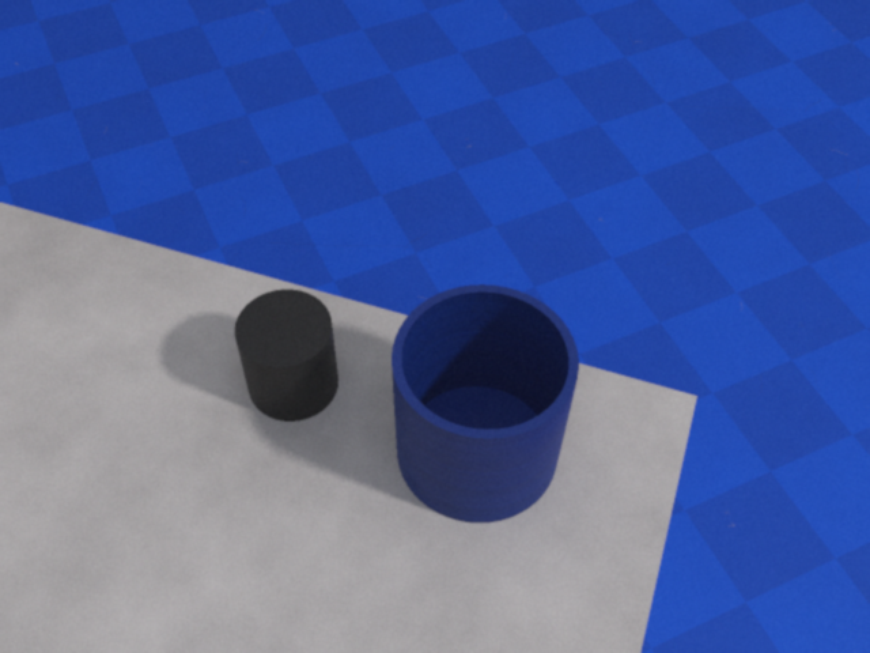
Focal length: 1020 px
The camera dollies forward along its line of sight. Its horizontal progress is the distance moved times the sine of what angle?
37°
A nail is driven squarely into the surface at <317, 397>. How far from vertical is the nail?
90°
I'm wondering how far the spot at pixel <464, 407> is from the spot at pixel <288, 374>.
0.075 m
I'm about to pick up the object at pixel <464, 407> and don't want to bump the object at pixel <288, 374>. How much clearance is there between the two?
0.031 m
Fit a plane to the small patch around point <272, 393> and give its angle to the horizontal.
90°
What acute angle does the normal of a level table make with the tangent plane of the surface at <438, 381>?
1°
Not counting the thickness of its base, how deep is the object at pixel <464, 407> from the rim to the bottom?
0.062 m
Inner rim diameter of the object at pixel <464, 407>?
0.059 m
